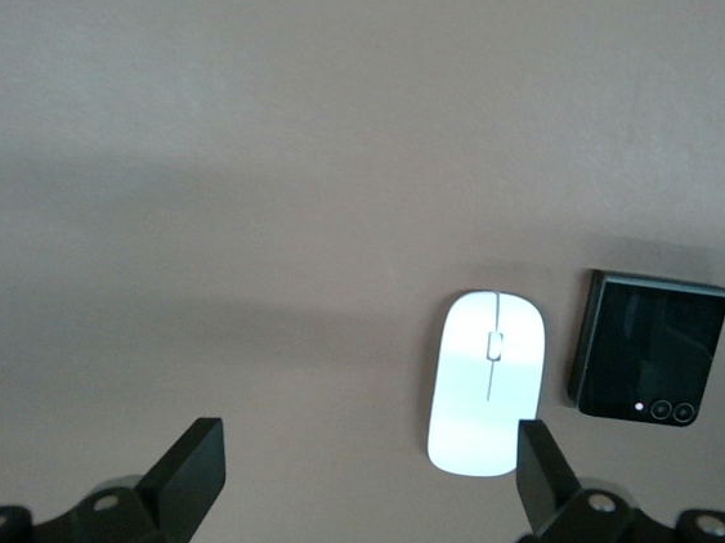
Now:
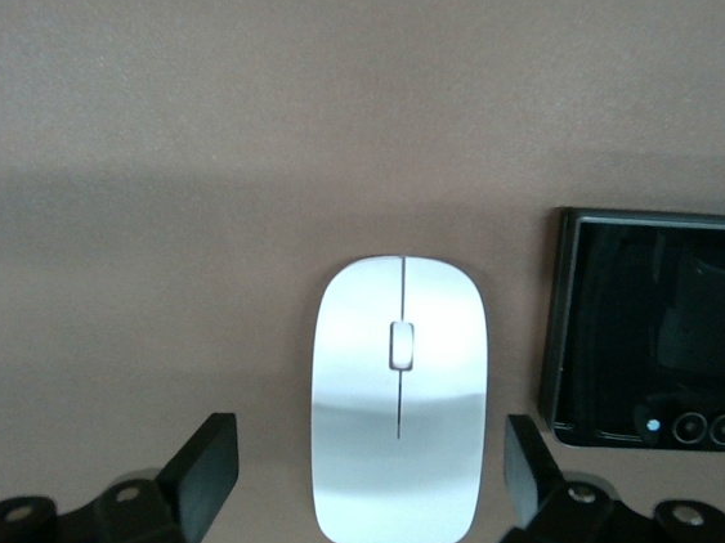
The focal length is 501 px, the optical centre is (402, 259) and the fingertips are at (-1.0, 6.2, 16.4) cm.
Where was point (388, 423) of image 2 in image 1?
[482, 391]
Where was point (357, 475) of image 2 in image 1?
[460, 421]
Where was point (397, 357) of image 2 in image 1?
[491, 352]
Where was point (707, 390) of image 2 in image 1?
[673, 387]
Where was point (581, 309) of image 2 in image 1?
[601, 333]
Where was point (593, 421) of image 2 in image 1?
[601, 401]
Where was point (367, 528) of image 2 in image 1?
[462, 458]
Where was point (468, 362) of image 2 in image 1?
[532, 359]
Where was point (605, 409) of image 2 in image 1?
[609, 395]
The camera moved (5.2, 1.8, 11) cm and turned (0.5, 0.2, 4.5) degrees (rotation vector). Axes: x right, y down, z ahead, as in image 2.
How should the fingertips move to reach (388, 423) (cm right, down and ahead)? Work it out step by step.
Match in image 1: (482, 391)
Lens distortion: small
Without the rotation = (482, 391) rotated by (-0.5, -0.2, -4.5) degrees = (491, 389)
Parallax in x = 491 - 388 = 103 px
Pixels from centre = 491 - 402 = 89 px
Depth = (focal length * move right - pixels from centre * move ahead) / parallax = (501 * 5.2 - 89 * 11) / 103 = (2605.2 - 979) / 103 = 1626.2 / 103 = 15.8 cm
Right of the camera = (x - centre x) * depth / focal length = (388 - 402) * 15.8 / 501 = -0.4 cm
Down from the camera = (y - centre y) * depth / focal length = (423 - 259) * 15.8 / 501 = 5.2 cm
Offset = (right, down, depth) - fingertips = (-0.4, 5.2, 15.8) - (-1.0, 6.2, 16.4) = (0.6, -1.0, -0.6) cm
Would closing now pinch that exact spot? maybe
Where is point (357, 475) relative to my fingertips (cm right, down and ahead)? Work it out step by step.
Match in image 1: (460, 421)
Lens distortion: small
Without the rotation = (460, 421) rotated by (-0.5, -0.2, -4.5) degrees = (471, 421)
Parallax in x = 471 - 357 = 114 px
Pixels from centre = 471 - 402 = 69 px
Depth = (focal length * move right - pixels from centre * move ahead) / parallax = (501 * 5.2 - 69 * 11) / 114 = (2605.2 - 759) / 114 = 1846.2 / 114 = 16.2 cm
Right of the camera = (x - centre x) * depth / focal length = (357 - 402) * 16.2 / 501 = -1.5 cm
Down from the camera = (y - centre y) * depth / focal length = (475 - 259) * 16.2 / 501 = 7.0 cm
Offset = (right, down, depth) - fingertips = (-1.5, 7.0, 16.2) - (-1.0, 6.2, 16.4) = (-0.5, 0.8, -0.2) cm
Would closing now pinch that exact spot? yes
